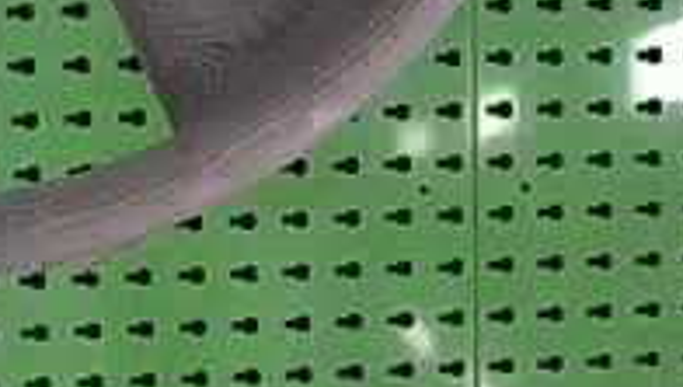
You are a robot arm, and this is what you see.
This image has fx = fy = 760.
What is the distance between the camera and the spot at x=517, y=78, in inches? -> 29 in
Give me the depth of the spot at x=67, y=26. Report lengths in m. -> 0.68 m
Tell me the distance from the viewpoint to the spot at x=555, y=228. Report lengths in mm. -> 749 mm
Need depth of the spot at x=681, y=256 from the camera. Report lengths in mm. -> 765 mm
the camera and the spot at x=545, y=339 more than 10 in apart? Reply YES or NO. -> YES
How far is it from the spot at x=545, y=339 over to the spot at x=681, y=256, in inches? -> 6 in
